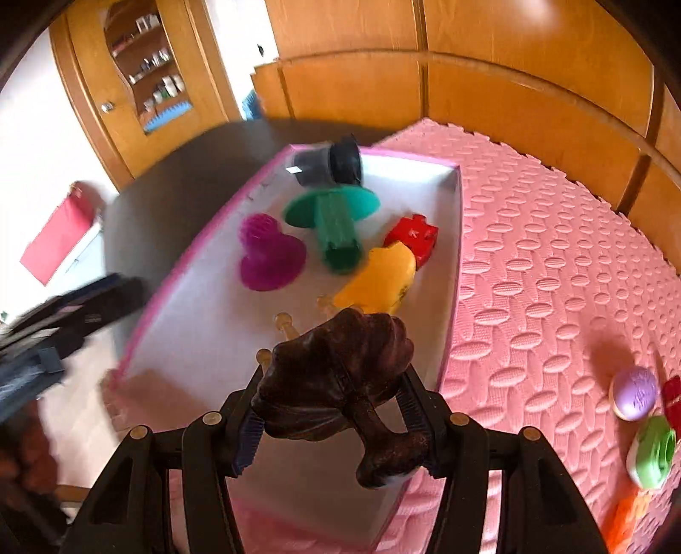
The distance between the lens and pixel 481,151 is 278 mm.
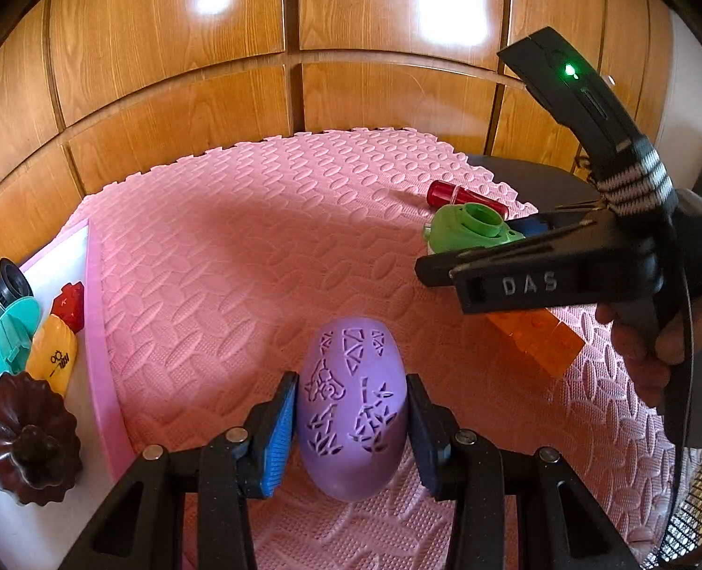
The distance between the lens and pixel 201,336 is 141 mm.
